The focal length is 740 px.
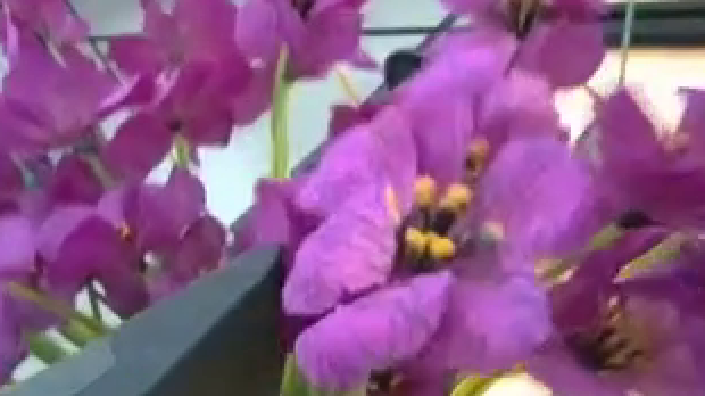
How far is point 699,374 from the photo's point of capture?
0.088 meters

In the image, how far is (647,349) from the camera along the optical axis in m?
0.089

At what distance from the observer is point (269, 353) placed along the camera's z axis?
99 millimetres

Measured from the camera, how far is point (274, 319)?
10.1cm

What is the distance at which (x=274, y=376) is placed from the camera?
10.2cm

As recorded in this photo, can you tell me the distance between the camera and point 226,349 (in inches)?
3.36

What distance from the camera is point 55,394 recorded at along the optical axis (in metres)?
0.068

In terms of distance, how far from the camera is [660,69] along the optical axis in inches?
26.48
